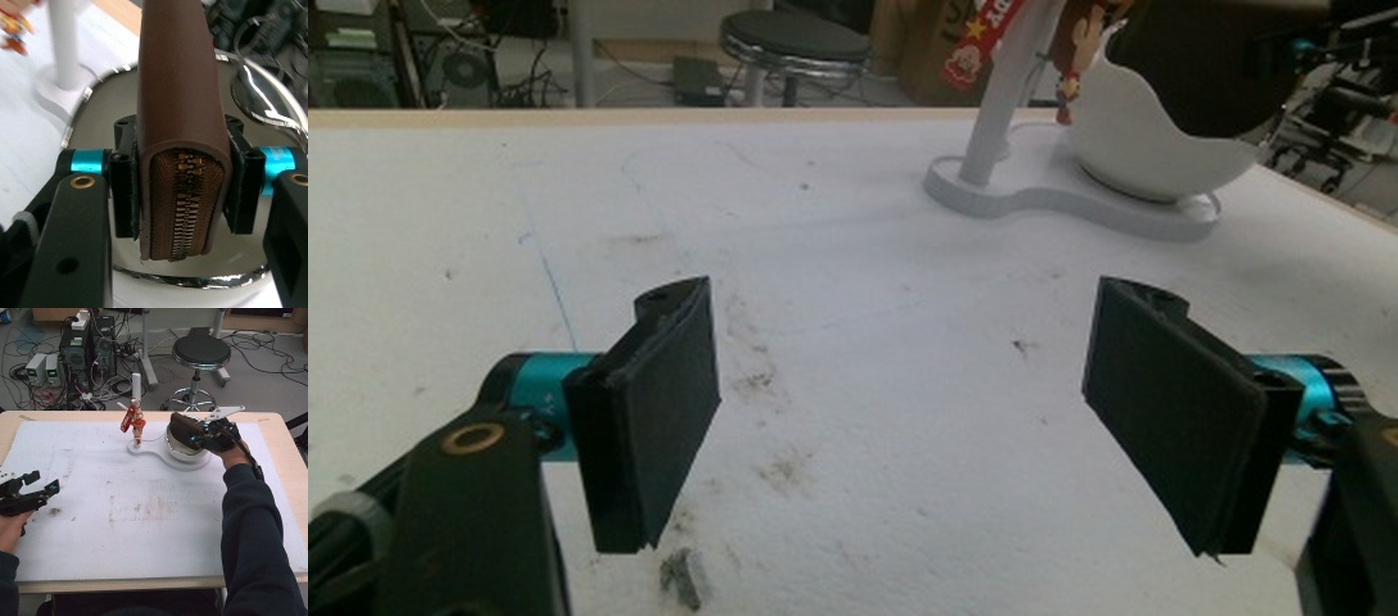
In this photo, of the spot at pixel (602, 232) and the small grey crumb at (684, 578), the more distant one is the spot at pixel (602, 232).
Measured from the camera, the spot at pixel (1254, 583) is 17.8 cm away.
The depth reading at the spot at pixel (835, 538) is 16.1 cm.
